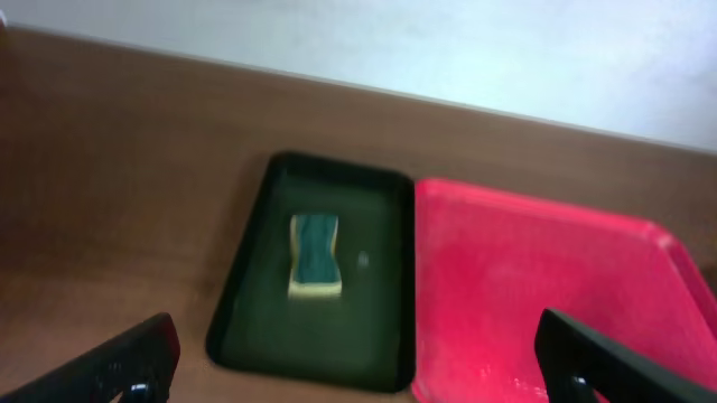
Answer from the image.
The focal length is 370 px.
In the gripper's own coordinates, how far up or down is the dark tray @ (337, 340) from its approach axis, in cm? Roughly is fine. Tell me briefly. The gripper should go 21 centimetres down.
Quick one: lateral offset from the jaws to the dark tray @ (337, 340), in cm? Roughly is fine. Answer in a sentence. I need to move sideways to line up with the dark tray @ (337, 340), and the move is 2 centimetres to the left.
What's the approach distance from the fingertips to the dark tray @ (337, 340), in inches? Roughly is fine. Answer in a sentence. Measured along the approach axis, the fingertips are short of the dark tray @ (337, 340) by 8 inches.
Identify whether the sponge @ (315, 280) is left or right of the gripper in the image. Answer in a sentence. The lateral correction needed for the sponge @ (315, 280) is to the left.
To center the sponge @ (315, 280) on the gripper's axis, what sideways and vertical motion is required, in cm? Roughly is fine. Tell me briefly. Go 5 centimetres to the left and 16 centimetres down.
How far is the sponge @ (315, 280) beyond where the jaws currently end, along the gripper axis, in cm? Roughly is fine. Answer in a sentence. For the fingertips to be even with the sponge @ (315, 280), the arm must advance 23 centimetres.
